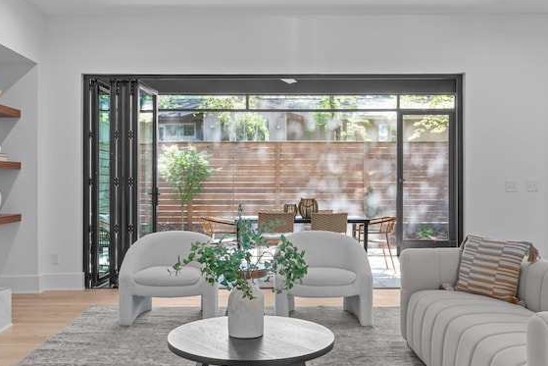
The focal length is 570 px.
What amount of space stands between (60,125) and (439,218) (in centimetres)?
551

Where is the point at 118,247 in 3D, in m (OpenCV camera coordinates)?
(-1.62, 0.67, 5.95)

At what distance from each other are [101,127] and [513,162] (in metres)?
4.24

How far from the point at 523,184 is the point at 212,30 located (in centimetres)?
352

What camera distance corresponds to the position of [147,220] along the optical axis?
6223 mm

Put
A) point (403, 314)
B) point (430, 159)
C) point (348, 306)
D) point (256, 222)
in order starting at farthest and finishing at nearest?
point (430, 159) → point (256, 222) → point (348, 306) → point (403, 314)

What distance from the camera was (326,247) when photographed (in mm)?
4692

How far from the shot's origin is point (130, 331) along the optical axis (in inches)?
164

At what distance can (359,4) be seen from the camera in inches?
218

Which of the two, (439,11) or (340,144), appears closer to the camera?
(439,11)

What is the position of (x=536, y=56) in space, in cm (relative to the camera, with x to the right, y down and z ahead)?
(266, -128, 579)

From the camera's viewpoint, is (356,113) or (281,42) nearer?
(281,42)

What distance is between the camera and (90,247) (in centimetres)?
590

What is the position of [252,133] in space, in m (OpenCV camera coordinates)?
(-0.35, -0.78, 9.13)

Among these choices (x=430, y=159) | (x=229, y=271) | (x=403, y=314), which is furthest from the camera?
(x=430, y=159)

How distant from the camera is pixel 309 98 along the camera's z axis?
8931 mm

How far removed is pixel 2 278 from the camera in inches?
222

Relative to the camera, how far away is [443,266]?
3652 millimetres

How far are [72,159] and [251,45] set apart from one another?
7.10 feet

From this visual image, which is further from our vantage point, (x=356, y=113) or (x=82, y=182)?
(x=356, y=113)

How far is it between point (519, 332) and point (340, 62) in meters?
3.80

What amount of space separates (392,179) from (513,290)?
225 inches

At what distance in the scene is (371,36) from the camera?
19.1 ft
